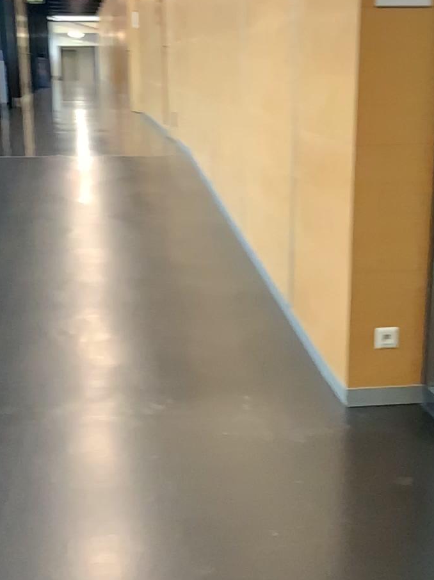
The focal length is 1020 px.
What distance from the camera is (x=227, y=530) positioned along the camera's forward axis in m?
3.08

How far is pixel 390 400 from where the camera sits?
4.15m

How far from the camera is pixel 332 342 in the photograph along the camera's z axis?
423 centimetres

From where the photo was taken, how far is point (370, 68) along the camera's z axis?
153 inches

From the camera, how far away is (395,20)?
3868mm

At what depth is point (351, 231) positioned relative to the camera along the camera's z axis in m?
4.00

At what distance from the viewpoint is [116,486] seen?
338 centimetres

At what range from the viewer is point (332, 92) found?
162 inches

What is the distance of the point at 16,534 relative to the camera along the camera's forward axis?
3030 millimetres
